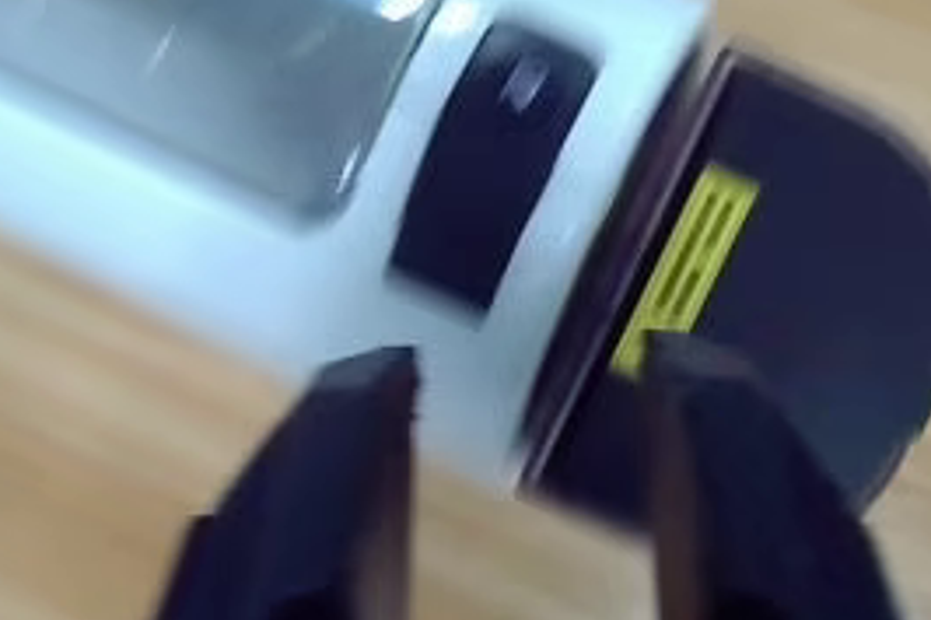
How far is the black button at (x=498, y=162) from where the picture was taken? [cm]
Answer:
17.0 centimetres
need width of the black button at (x=498, y=162)
[cm]
Answer:
2.0 centimetres
real length of the black button at (x=498, y=162)? [cm]
Answer:
4.6 centimetres
